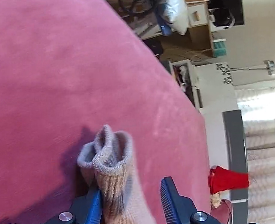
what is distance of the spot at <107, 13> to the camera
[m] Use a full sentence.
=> Measured from the camera, the spot at <107, 13> is 0.23 m away.
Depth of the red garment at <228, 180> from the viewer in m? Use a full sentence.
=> The red garment at <228, 180> appears at a camera distance of 1.49 m.
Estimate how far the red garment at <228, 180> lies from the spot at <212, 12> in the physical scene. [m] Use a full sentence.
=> The segment joining the spot at <212, 12> and the red garment at <228, 180> has a length of 1.53 m.
